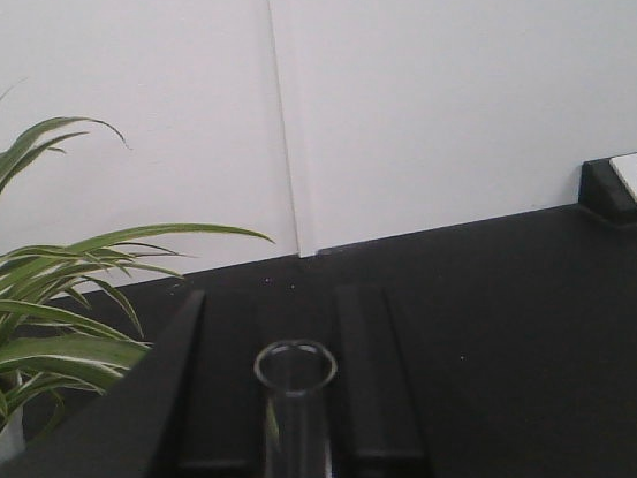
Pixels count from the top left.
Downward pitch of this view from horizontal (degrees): 28
